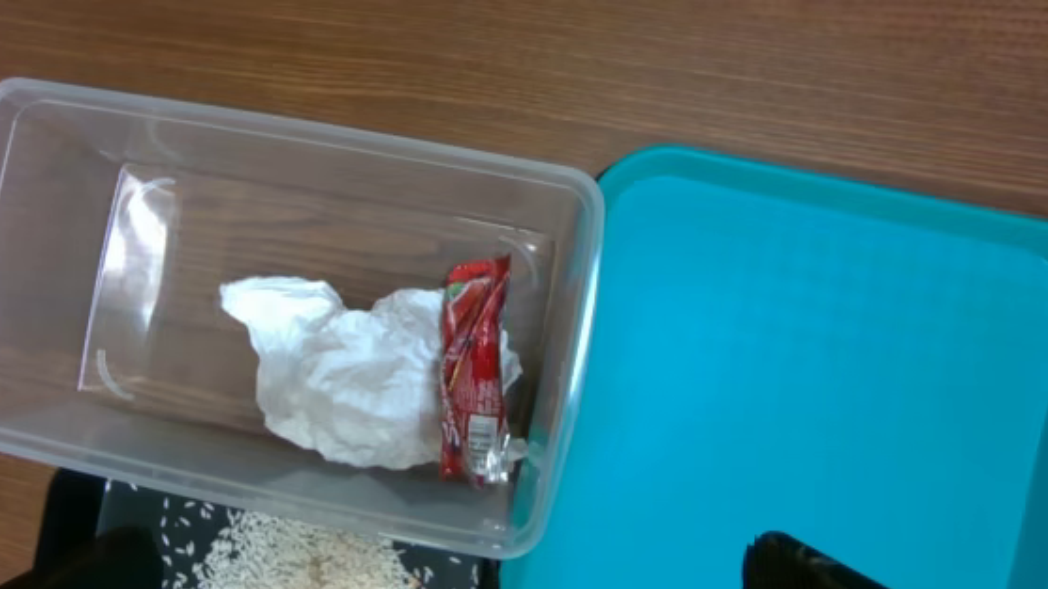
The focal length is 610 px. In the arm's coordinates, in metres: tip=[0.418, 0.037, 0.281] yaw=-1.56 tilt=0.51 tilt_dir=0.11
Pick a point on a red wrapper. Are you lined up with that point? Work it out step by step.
Red wrapper: pixel (476, 283)
Where the gripper would land: (477, 420)
Error right in the picture ≈ -0.001 m
Error up in the picture ≈ 0.079 m
Picture right, in the arm's axes = (cos(yaw), sin(yaw)) = (cos(-1.56), sin(-1.56)) = (0.011, -1.000)
Picture up, in the arm's axes = (-sin(yaw), cos(yaw)) = (1.000, 0.011)
Move = error right · picture right + error up · picture up = -0.001 · (0.011, -1.000) + 0.079 · (1.000, 0.011) = (0.079, 0.002) m
New position = tip + move = (0.418, 0.037) + (0.079, 0.002) = (0.497, 0.039) m
Length of the move = √(0.079² + 0.002²) = 0.079 m
Lined up (within 0.02 m)? 0.079 ≥ 0.02, so no
